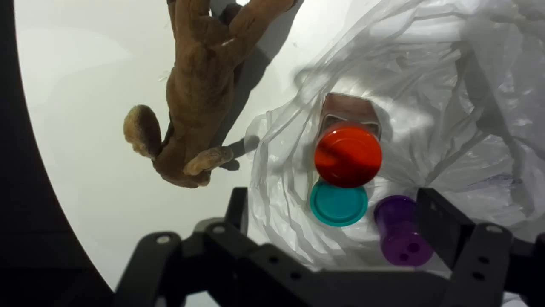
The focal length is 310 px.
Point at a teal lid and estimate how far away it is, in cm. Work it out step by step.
Position in the image: (337, 203)
Opposite edges: (310, 200), (366, 209)
Apparent size = √((366 − 310)² + (209 − 200)²) = 57 px
Physical size ≈ 5.0 cm
Depth = focal length × physical size / apparent size = 310 × 5.0 / 57 = 27.2 cm
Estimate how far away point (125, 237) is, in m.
0.424
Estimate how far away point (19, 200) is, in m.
1.498
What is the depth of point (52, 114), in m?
0.371
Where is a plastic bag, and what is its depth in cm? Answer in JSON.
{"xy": [441, 58], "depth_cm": 26.2}
